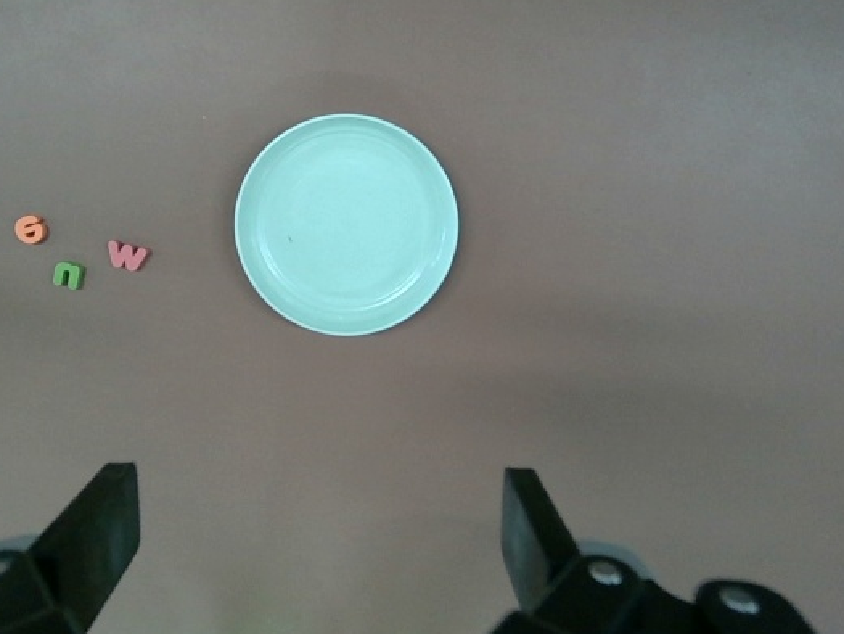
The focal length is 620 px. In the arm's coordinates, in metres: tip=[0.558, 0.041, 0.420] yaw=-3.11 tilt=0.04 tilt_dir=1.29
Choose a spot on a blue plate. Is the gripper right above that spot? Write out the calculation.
Blue plate: at (348, 221)
Going straight down, the gripper lands at: (357, 248)
Error right in the picture ≈ -0.008 m
Error up in the picture ≈ 0.025 m
Picture right, in the arm's axes = (cos(yaw), sin(yaw)) = (cos(-3.11), sin(-3.11)) = (-1.000, -0.032)
Picture up, in the arm's axes = (-sin(yaw), cos(yaw)) = (0.032, -1.000)
Move = error right × picture right + error up × picture up = -0.008 × (-1.000, -0.032) + 0.025 × (0.032, -1.000) = (0.009, -0.025) m
New position = tip + move = (0.558, 0.041) + (0.009, -0.025) = (0.567, 0.016) m
Length of the move = √(0.009² + (-0.025)²) = 0.027 m
Lined up (within 0.02 m)? 0.027 ≥ 0.02, so no
